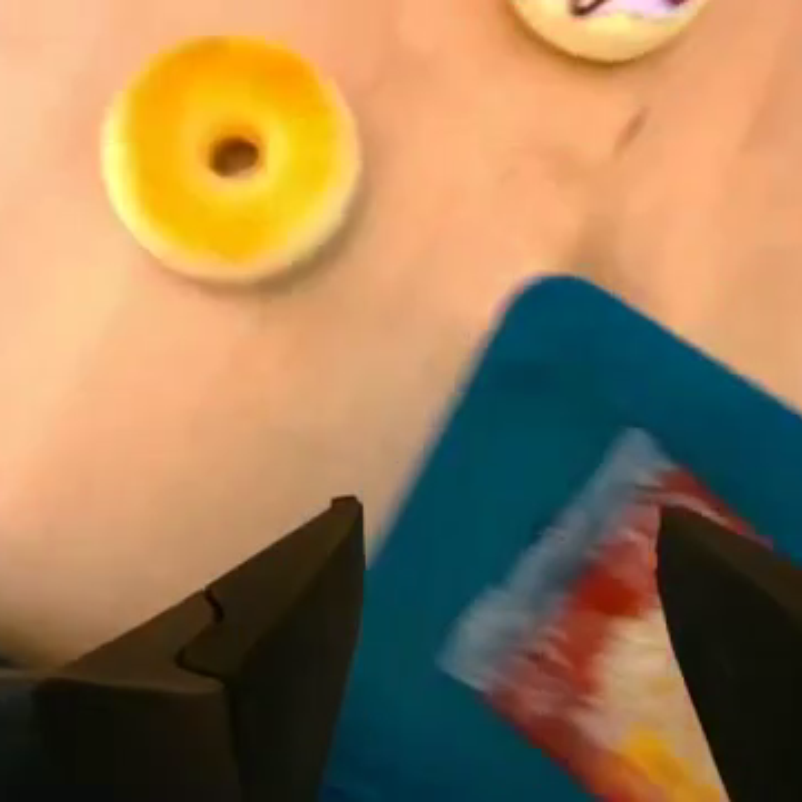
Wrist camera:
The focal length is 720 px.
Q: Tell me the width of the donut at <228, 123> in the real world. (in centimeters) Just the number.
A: 8
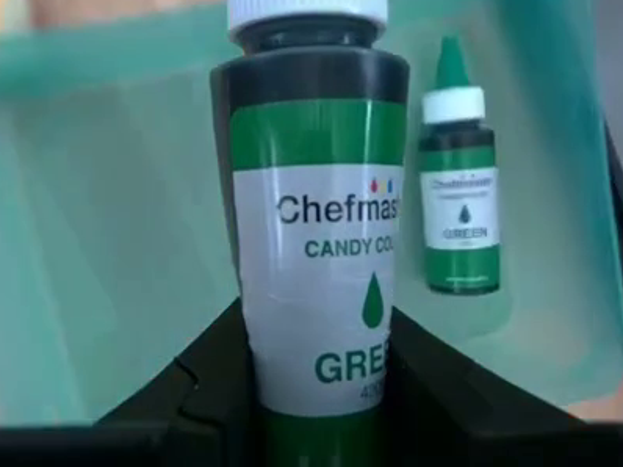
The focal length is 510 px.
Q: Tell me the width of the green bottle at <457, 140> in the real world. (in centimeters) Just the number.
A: 3
